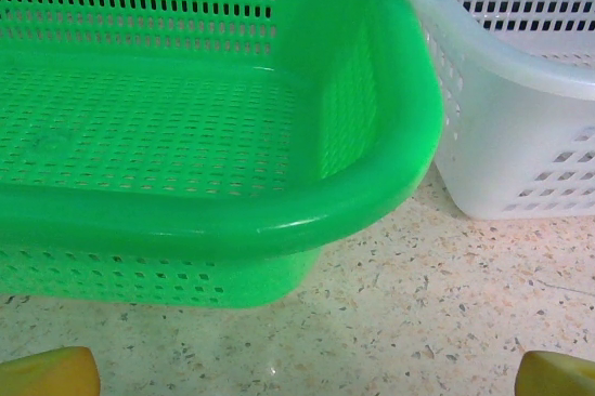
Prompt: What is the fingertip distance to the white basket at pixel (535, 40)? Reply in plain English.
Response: That's about 0.373 metres.

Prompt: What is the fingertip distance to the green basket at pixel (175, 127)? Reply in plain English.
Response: That's about 0.209 metres.

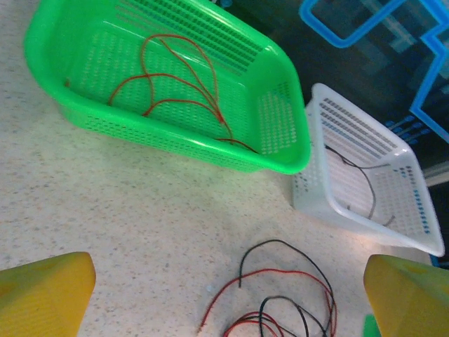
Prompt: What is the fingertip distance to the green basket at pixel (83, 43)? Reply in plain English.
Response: That's about 0.400 metres.

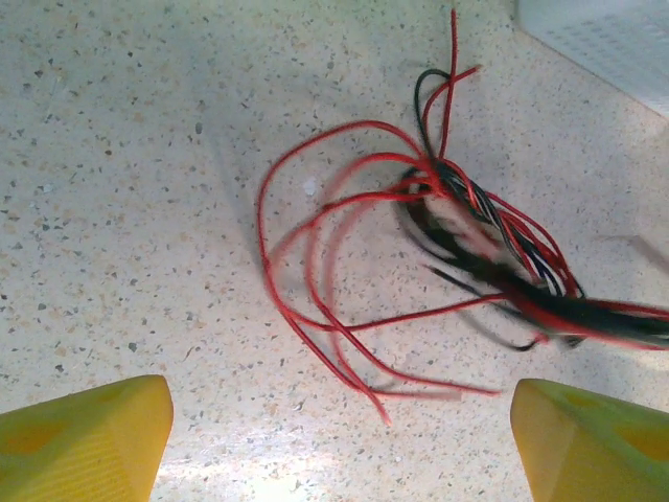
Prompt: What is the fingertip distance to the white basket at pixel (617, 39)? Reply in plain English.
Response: That's about 0.320 metres.

